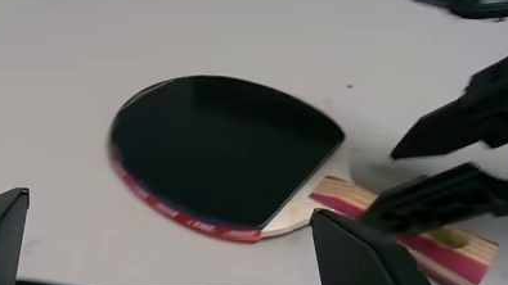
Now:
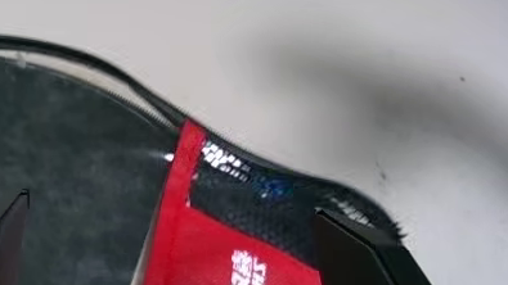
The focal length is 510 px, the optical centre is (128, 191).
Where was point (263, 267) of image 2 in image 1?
out of view
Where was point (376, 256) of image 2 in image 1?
on the gripper
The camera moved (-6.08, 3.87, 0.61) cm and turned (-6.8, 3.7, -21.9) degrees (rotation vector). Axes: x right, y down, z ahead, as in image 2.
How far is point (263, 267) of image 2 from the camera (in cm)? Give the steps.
Same point in image 1: out of view, so can't triangulate
Depth by eye ≈ 19.1 cm
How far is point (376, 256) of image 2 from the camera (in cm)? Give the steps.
Same point in image 1: it moves with the camera, so can't triangulate
Depth by eye ≈ 9.8 cm
